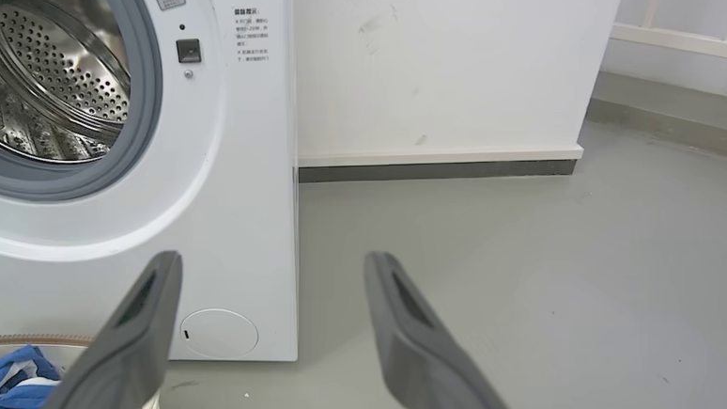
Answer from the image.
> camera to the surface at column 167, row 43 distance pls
435 mm
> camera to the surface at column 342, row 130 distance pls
1123 mm
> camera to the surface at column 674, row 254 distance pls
1014 mm
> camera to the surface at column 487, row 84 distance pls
1120 mm
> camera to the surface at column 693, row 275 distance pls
961 mm
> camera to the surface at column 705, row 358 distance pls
793 mm
